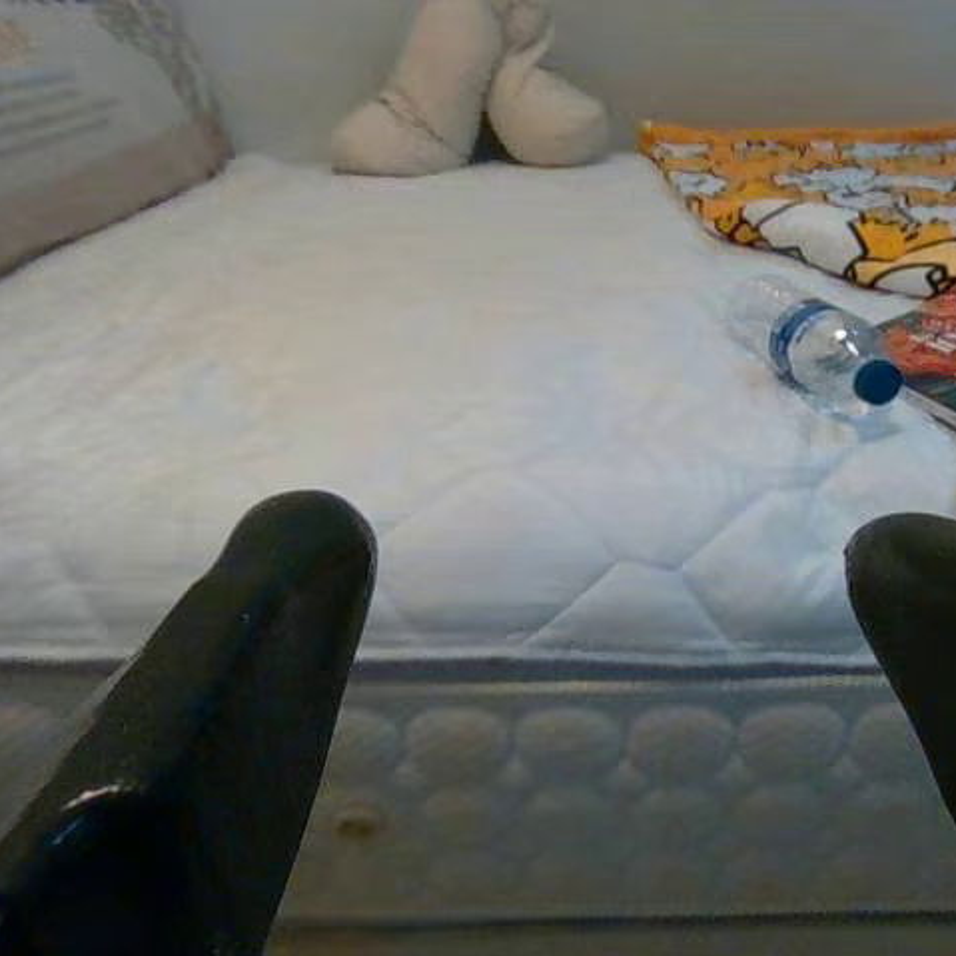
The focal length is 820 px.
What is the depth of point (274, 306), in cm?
76.5
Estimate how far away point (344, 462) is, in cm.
52.0
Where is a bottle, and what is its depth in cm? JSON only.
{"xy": [823, 350], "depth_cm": 55.5}
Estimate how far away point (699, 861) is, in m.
0.513
